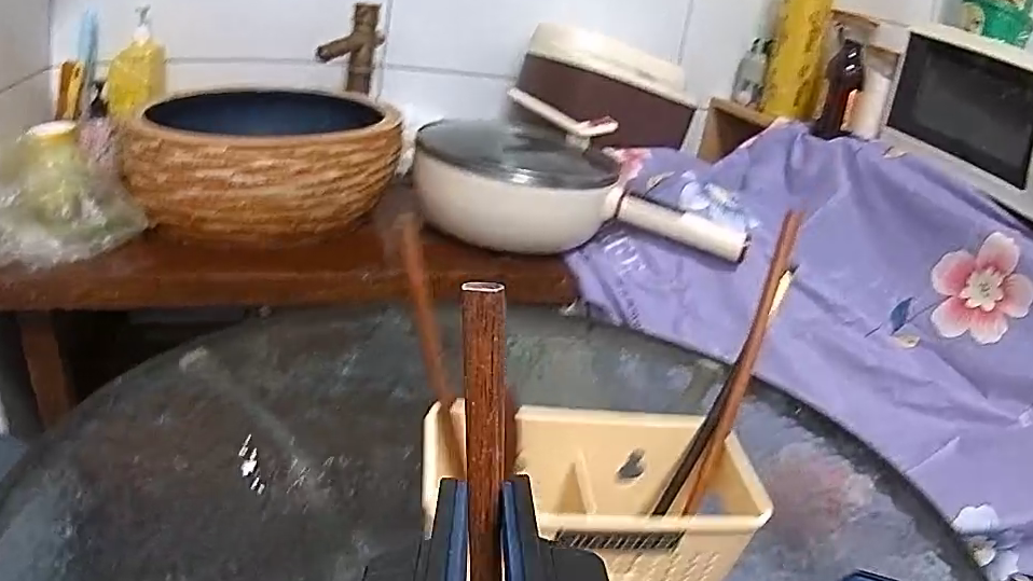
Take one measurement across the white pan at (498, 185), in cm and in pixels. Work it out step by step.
Actual size: about 41.6 cm
Edge pixels: (412, 172), (725, 224)
Apparent size = sqrt((725 - 412)^2 + (224 - 172)^2) = 317 px
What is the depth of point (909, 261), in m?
0.834
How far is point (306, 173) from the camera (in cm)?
71.6
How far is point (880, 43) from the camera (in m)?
1.006
